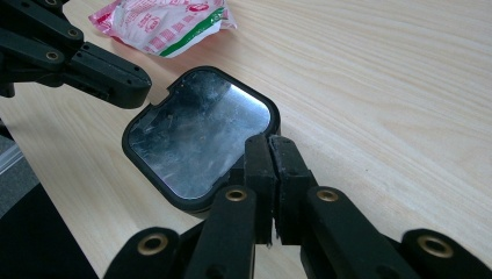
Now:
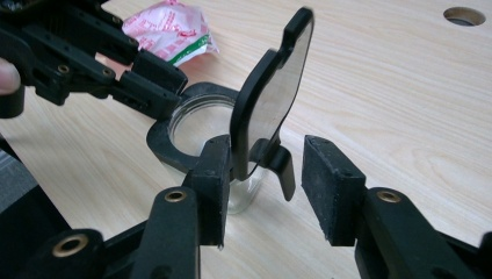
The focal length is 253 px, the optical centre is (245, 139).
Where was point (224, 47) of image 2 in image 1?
[243, 20]
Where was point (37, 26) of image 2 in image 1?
out of view
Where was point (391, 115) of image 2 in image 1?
[460, 108]
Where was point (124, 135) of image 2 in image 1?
hidden
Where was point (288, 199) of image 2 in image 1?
hidden
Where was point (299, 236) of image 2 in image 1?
hidden
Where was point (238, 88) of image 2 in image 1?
[260, 73]
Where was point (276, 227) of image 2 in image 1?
hidden
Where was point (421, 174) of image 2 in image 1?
out of view
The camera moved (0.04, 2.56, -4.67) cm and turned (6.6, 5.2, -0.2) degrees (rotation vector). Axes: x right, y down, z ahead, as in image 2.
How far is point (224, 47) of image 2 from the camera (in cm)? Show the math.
In image 1: (243, 20)
Lens distortion: small
Without the rotation = (243, 20) rotated by (-6.6, -5.2, 0.2) degrees = (221, 53)
Parallax in y = 53 - 47 = 6 px, too small to triangulate
Depth by eye ~ 36.6 cm
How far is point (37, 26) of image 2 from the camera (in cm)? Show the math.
In image 1: out of view, so can't triangulate
Depth by eye ~ 14.6 cm
